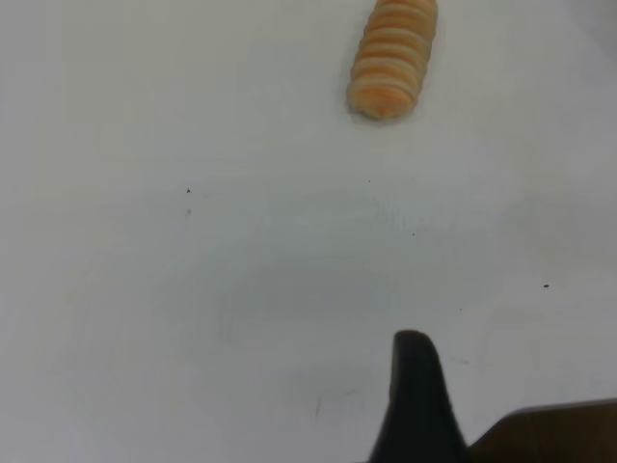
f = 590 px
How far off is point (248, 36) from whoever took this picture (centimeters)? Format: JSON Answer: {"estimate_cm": 58.3}
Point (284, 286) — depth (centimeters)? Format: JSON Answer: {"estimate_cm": 46.1}
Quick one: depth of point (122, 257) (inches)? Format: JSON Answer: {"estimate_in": 18.7}
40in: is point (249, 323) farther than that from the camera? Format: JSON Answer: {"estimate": false}
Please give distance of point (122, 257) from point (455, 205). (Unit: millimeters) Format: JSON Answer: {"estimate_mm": 274}
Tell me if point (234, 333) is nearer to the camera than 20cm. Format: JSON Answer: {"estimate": false}
